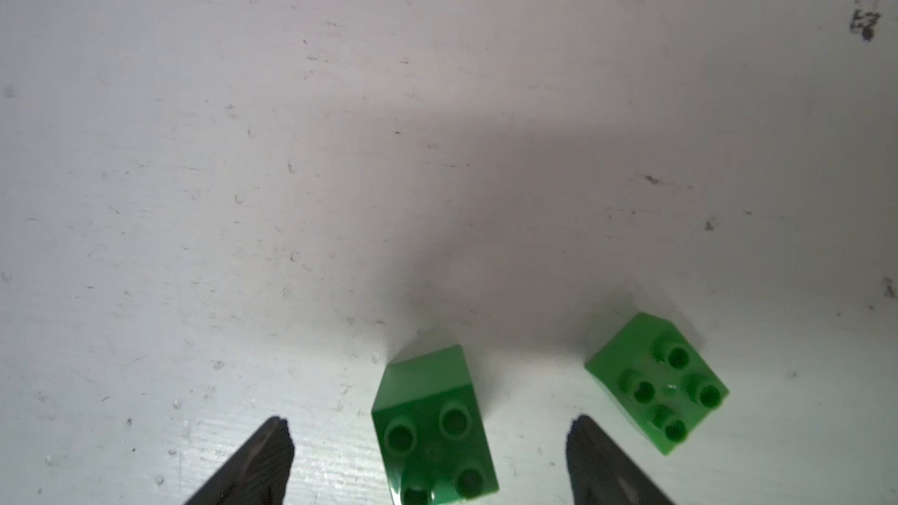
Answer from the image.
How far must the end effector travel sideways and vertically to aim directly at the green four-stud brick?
1 millimetre right; 15 millimetres down
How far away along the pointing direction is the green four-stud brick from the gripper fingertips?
8 millimetres
